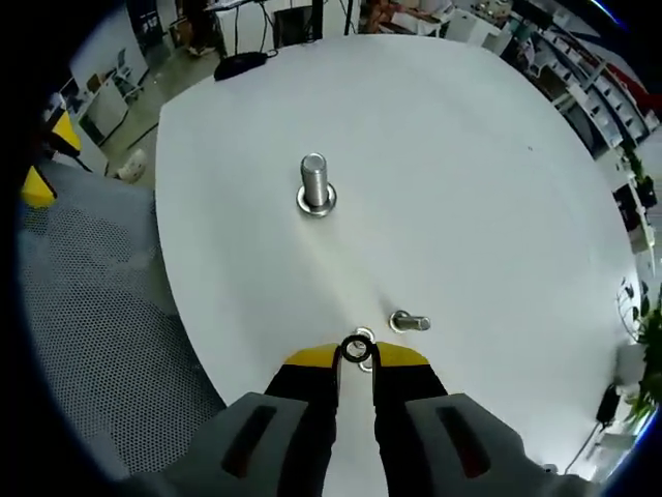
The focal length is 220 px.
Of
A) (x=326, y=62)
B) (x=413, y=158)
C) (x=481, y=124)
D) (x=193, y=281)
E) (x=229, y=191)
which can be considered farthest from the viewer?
(x=326, y=62)

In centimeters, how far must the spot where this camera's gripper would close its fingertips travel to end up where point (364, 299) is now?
6.3

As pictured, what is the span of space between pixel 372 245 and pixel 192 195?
0.21m

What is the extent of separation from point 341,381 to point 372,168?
0.710 feet

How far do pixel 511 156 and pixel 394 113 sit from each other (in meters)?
0.21

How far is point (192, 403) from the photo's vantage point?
143 millimetres

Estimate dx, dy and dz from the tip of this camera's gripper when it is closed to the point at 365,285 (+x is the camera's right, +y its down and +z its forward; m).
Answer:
(0.006, -0.023, 0.065)

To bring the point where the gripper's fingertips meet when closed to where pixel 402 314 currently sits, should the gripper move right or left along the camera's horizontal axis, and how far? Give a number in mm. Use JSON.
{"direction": "right", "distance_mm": 40}

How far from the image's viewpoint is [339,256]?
19.9cm

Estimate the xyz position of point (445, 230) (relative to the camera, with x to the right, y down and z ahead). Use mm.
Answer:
(105, -19, 214)

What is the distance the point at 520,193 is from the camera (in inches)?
9.62

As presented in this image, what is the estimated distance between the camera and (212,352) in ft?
0.54

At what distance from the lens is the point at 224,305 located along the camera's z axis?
0.18 metres

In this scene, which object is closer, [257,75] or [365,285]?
[365,285]

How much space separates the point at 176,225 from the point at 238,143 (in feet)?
0.42

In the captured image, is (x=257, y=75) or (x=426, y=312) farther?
(x=257, y=75)

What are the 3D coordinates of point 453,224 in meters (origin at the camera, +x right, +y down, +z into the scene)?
(0.117, -0.027, 0.217)

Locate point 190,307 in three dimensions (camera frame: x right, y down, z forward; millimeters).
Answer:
(-156, 59, 174)

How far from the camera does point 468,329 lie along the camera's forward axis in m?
0.19

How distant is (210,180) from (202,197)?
0.02 meters

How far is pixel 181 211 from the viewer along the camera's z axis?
0.662ft

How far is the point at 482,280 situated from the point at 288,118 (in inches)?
12.10

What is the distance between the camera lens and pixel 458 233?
214 mm

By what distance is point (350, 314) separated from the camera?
18.5cm

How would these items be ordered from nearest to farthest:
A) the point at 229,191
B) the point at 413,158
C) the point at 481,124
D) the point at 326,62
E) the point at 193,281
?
1. the point at 193,281
2. the point at 229,191
3. the point at 413,158
4. the point at 481,124
5. the point at 326,62

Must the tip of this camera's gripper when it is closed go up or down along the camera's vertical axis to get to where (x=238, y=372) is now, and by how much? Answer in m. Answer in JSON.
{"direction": "down", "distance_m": 0.059}

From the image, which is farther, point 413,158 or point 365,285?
point 413,158
